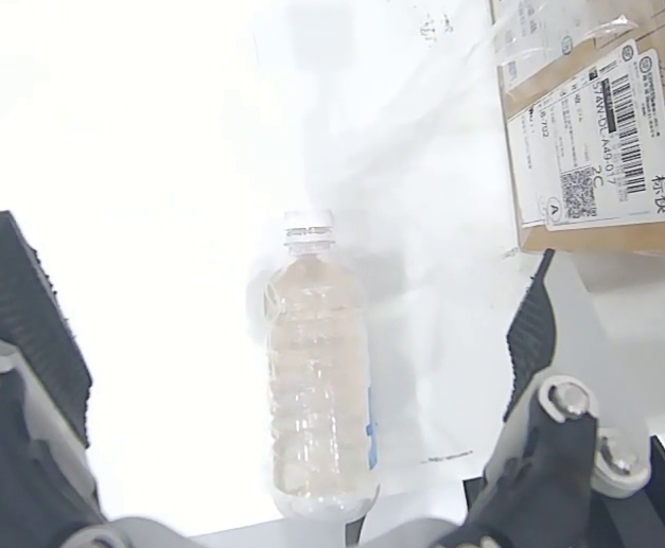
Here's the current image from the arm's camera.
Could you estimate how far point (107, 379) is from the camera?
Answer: 33.2 cm
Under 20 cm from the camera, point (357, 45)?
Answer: nope
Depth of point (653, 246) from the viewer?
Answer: 23.9 cm
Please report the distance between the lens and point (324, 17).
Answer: 33.9 cm
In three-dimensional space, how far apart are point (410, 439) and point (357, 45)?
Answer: 27.6 cm
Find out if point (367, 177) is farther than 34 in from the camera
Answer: nope
